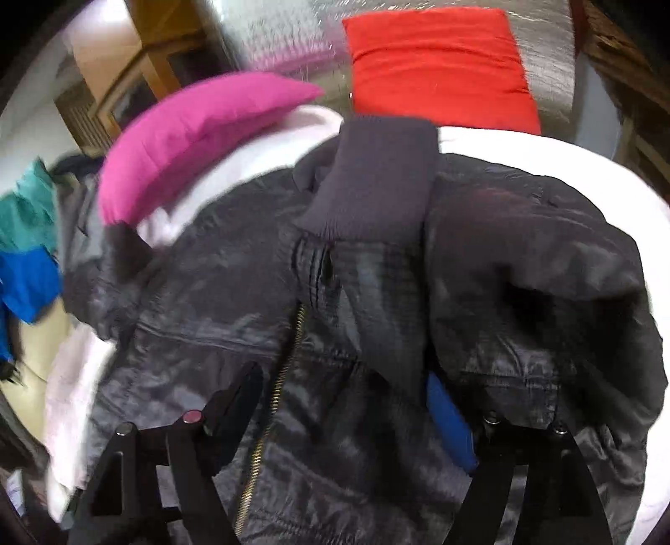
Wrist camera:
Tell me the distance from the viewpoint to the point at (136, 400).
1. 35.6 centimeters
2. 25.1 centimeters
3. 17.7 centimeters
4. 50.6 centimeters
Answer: 3.
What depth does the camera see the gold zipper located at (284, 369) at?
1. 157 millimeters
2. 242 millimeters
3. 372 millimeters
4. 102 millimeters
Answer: 1.
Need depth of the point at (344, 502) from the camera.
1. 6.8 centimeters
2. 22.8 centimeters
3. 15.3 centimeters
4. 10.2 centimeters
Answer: 4.
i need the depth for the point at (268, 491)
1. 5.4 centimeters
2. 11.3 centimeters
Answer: 2.
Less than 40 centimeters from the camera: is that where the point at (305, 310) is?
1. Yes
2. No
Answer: 1.
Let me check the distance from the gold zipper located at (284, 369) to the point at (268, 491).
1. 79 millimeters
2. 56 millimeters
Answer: 1.
